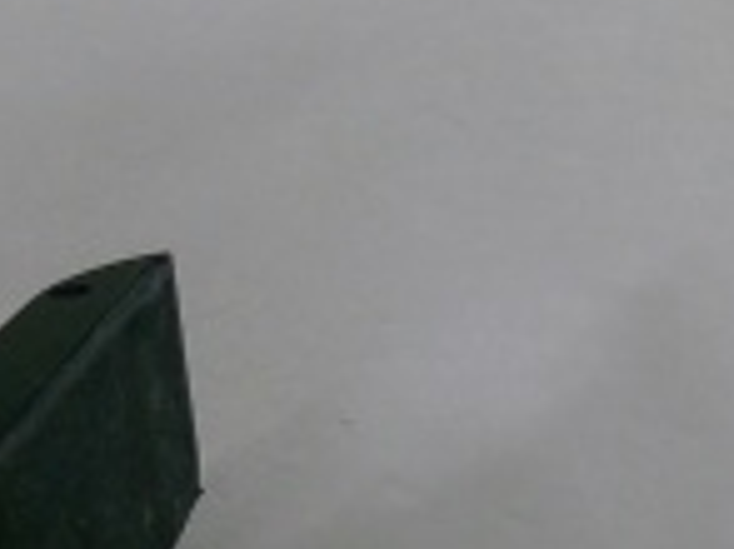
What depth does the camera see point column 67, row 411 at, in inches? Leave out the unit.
3.1
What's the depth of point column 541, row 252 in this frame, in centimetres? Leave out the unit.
14.5
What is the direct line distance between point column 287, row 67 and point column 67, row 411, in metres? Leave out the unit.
0.087
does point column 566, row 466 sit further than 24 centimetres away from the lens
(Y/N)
N
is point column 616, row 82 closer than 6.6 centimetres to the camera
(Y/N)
N
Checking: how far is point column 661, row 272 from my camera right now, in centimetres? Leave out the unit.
14.6
